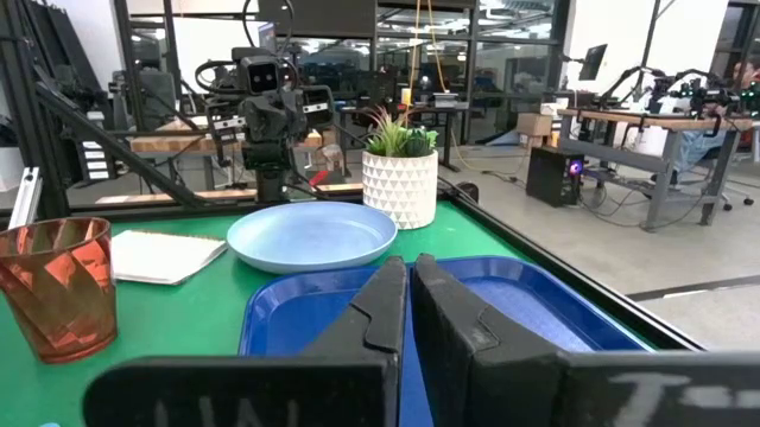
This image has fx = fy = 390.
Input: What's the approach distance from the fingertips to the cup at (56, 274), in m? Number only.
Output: 0.178
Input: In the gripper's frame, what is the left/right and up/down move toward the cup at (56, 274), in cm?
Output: left: 27.4 / down: 10.4
